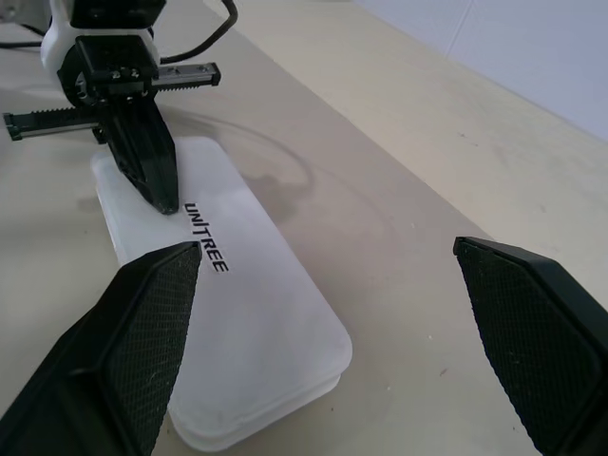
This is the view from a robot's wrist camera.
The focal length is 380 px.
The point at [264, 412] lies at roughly 177 millimetres from the camera.
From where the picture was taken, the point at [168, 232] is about 223 millimetres away.
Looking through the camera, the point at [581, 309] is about 63 millimetres away.
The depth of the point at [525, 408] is 72 millimetres.
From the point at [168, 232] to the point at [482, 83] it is 643 millimetres.
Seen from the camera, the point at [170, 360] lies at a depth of 77 millimetres.
